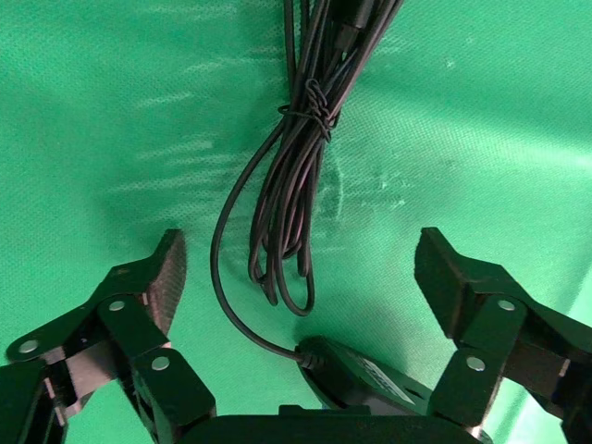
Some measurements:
Which object has the greater depth, the spot at x=93, y=322 or the mouse at pixel x=360, y=377?
A. the spot at x=93, y=322
B. the mouse at pixel x=360, y=377
B. the mouse at pixel x=360, y=377
Which object has the greater depth, the spot at x=115, y=53 or the spot at x=534, y=250?
A. the spot at x=534, y=250
B. the spot at x=115, y=53
A. the spot at x=534, y=250
Which object has the greater depth, the spot at x=339, y=34 or the spot at x=461, y=110?
A. the spot at x=461, y=110
B. the spot at x=339, y=34
A. the spot at x=461, y=110
